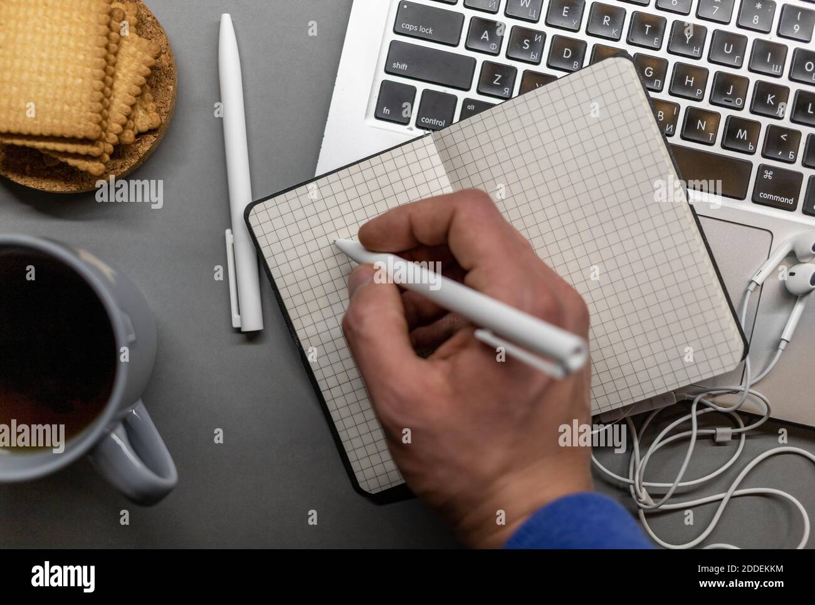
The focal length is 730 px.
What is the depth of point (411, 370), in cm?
26.4
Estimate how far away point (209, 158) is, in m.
0.349
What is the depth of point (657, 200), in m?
0.312
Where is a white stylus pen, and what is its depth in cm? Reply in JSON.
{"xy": [237, 187], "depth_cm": 33.9}
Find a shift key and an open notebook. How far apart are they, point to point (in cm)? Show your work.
Shift key: pixel (431, 65), depth ≈ 32.7 cm
Open notebook: pixel (568, 221), depth ≈ 31.5 cm
Difference in the image plane ≈ 9.3 cm
Depth difference = 32.7 - 31.5 = 1.2 cm
Total distance = √(difference in the image plane² + depth difference²) = √(9.3² + 1.2²) = 9.4 cm
